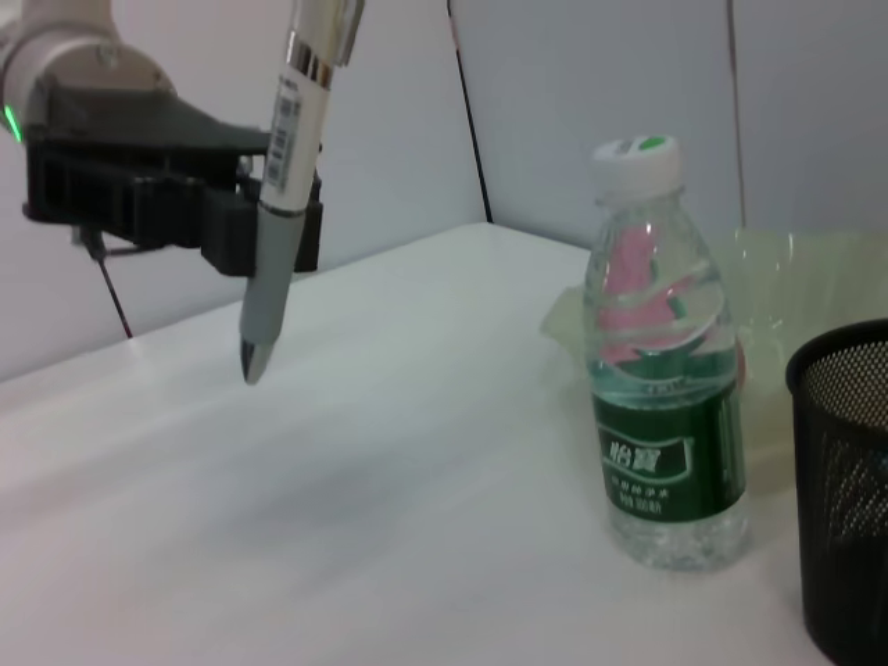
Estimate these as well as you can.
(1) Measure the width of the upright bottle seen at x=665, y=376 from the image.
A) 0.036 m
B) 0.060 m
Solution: B)
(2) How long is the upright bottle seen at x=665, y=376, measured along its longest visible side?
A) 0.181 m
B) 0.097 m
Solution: A)
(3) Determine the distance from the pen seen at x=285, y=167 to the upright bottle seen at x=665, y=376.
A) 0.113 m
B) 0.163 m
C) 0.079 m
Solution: B)
